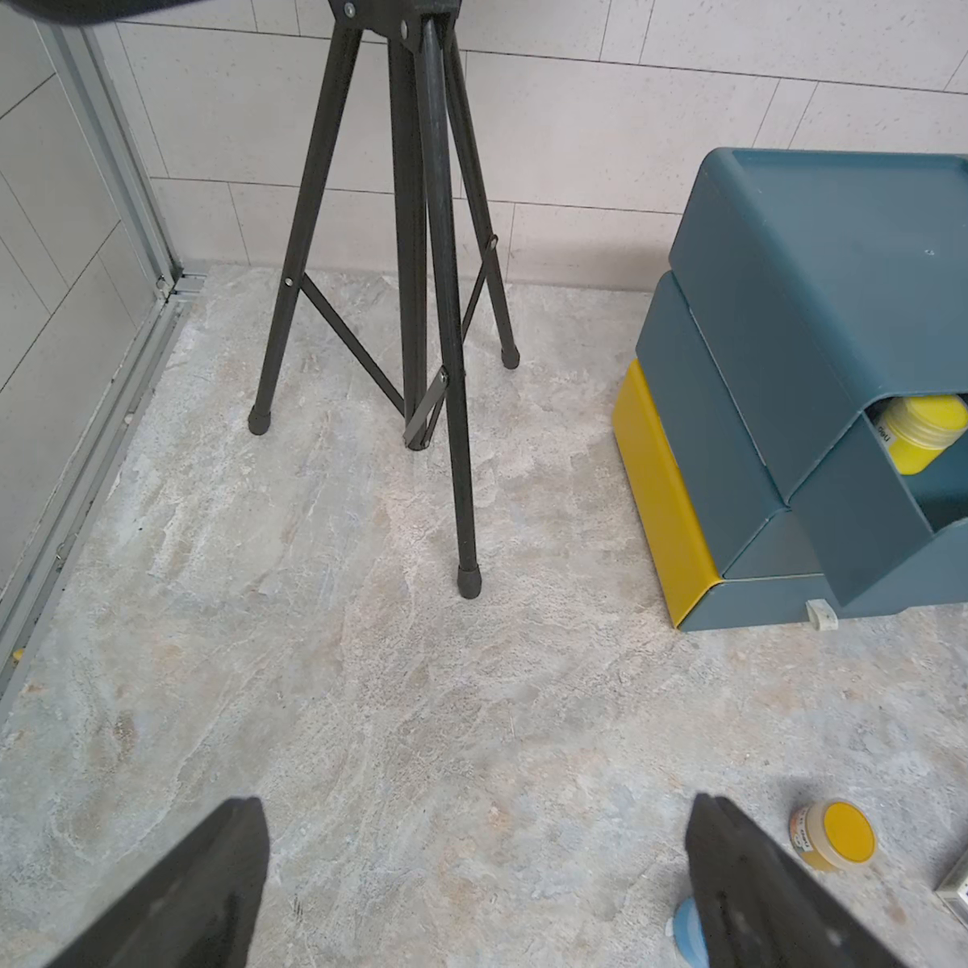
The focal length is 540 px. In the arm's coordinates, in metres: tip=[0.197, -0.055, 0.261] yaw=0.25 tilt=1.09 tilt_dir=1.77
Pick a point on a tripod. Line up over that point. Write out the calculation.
Tripod: at (429, 95)
Going straight down, the gripper lands at: (444, 883)
Gap right in the picture ≈ -0.021 m
Gap up in the picture ≈ 0.265 m
Picture right, in the arm's axes = (cos(yaw), sin(yaw)) = (cos(0.25), sin(0.25)) = (0.969, 0.247)
Picture up, in the arm's axes = (-sin(yaw), cos(yaw)) = (-0.247, 0.969)
Move = gap right * picture right + gap up * picture up = -0.021 * (0.969, 0.247) + 0.265 * (-0.247, 0.969) = (-0.086, 0.252) m
New position = tip + move = (0.197, -0.055) + (-0.086, 0.252) = (0.111, 0.197) m
Distance to move = sqrt((-0.086)^2 + 0.252^2) = 0.266 m
Lined up already (within 0.02 m)? 0.266 >= 0.02, so no
